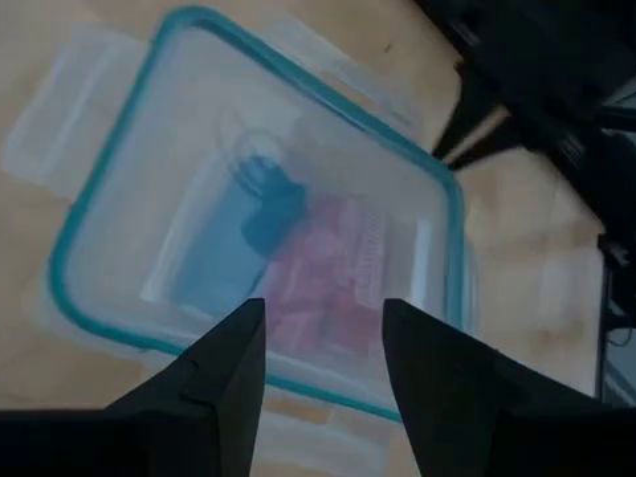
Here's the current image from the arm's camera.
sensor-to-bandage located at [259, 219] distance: 31cm
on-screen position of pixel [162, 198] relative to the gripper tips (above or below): above
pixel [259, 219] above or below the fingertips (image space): above
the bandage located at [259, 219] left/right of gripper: left
